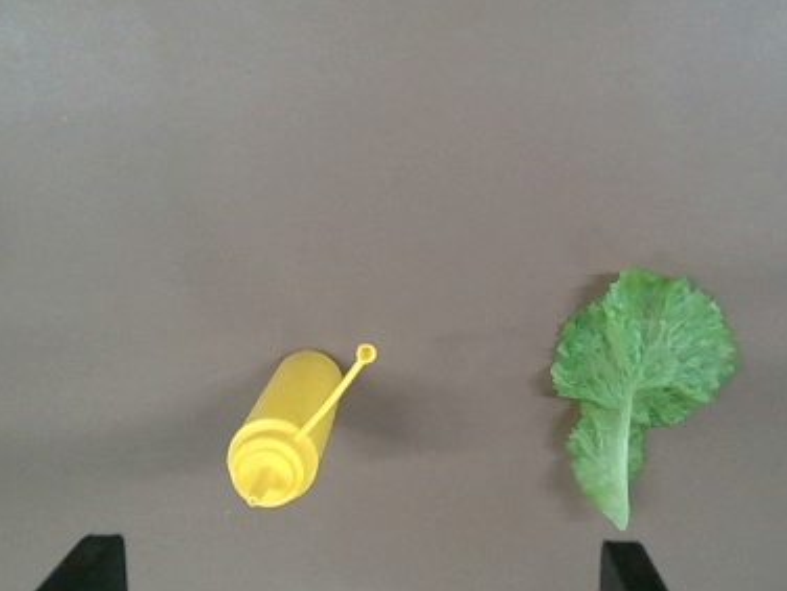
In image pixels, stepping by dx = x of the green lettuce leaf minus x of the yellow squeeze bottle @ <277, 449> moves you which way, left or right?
Right

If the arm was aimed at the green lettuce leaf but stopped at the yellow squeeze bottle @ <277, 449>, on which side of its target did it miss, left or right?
Left

